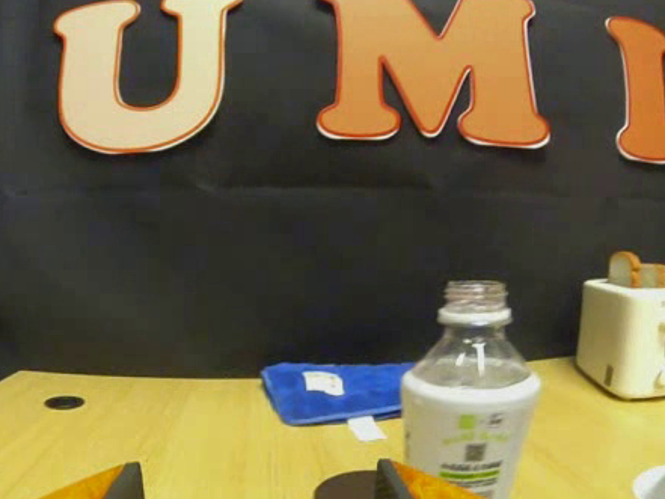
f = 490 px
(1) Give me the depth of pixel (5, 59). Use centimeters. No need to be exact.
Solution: Approximately 66 centimeters.
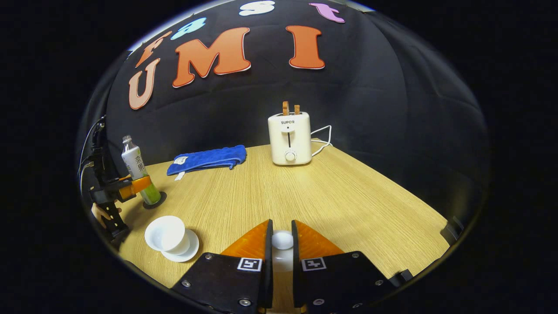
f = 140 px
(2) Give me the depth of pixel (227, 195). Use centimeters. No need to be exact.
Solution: Approximately 32 centimeters.
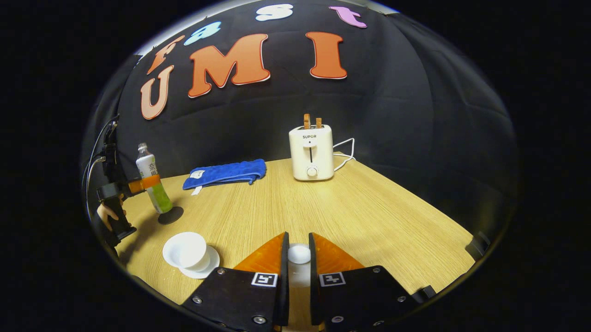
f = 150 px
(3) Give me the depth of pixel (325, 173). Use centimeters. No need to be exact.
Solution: Approximately 45 centimeters.
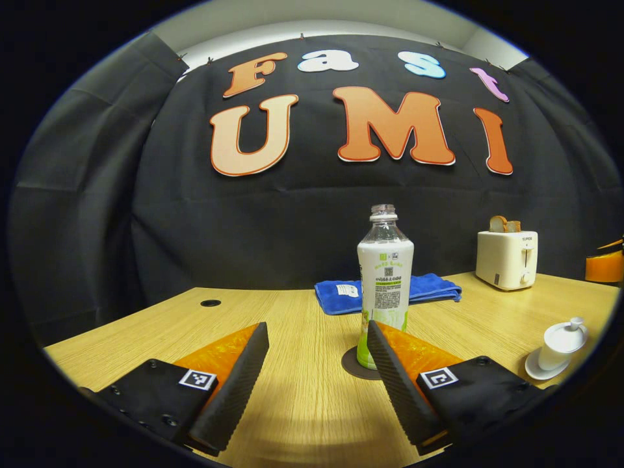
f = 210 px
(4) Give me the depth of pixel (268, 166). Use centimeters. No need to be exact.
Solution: Approximately 60 centimeters.
